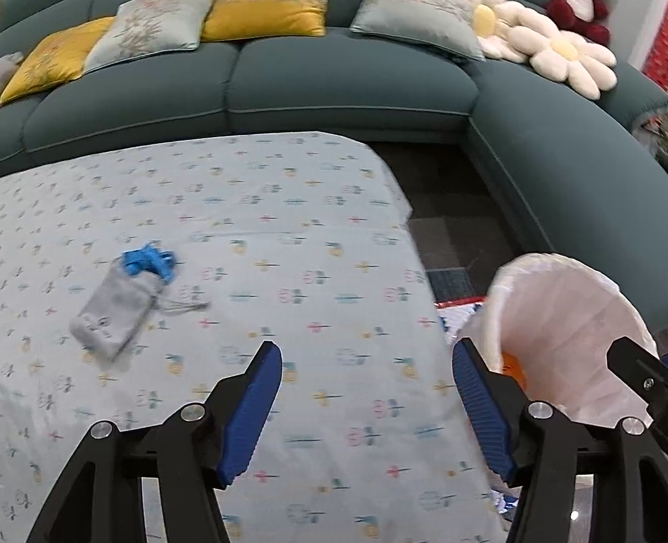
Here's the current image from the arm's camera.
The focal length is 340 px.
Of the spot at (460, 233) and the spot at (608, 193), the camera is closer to the spot at (608, 193).
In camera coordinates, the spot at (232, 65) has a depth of 76.8 cm.
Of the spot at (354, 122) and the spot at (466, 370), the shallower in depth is the spot at (466, 370).
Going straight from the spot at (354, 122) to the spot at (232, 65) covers 38.0 cm.
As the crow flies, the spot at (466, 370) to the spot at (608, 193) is 70.0 cm.
